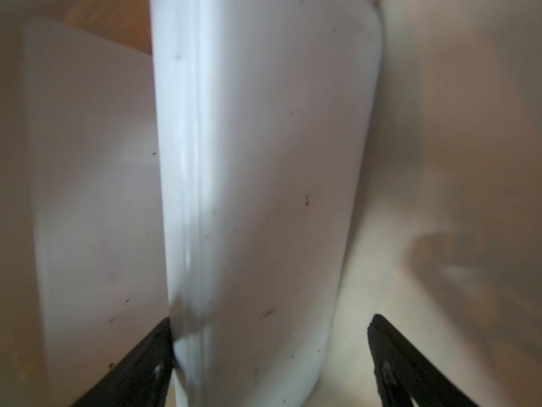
Q: Taking depth into account, what's the distance between the point at (x=317, y=349) and the point at (x=309, y=208)?
A: 9.2 centimetres
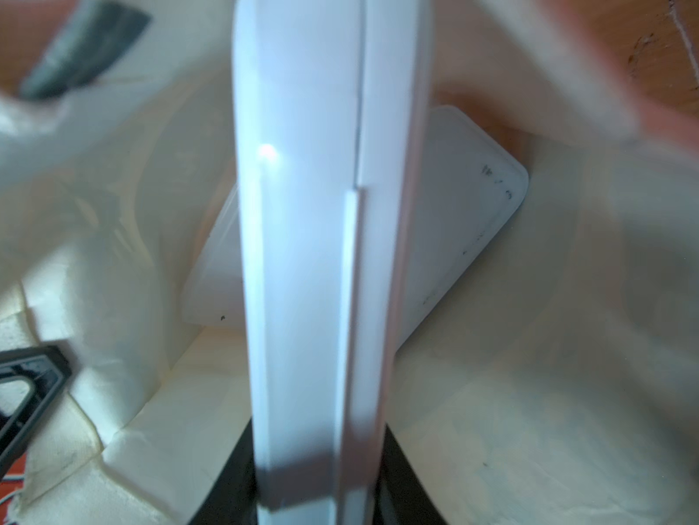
Q: Taking depth into account, what's the distance between the point at (x=322, y=416) and the point at (x=341, y=221)?
A: 3.9 centimetres
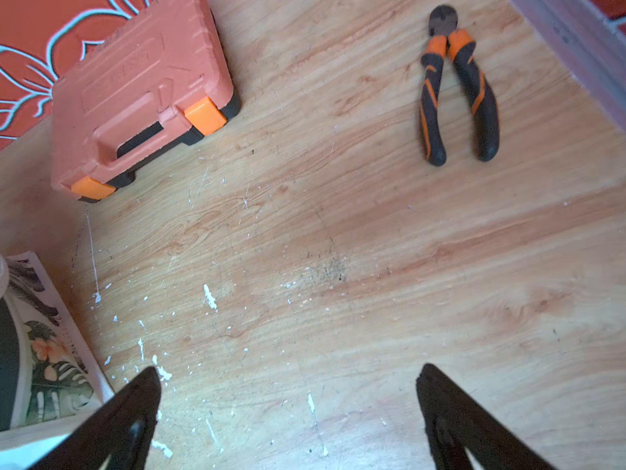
Q: Taking depth into account, what's the distance between the point at (x=337, y=351) and the point at (x=170, y=336)?
A: 18.6 centimetres
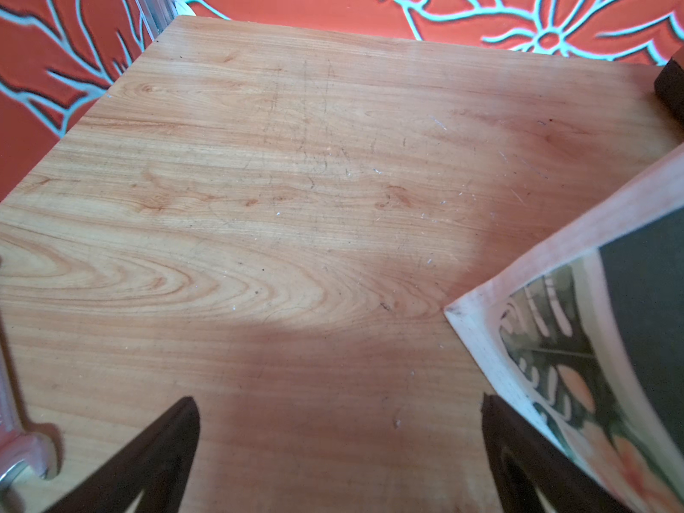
Q: Taking depth into account, what's the distance between the point at (x=412, y=45) and the point at (x=491, y=100)?
A: 12.4 centimetres
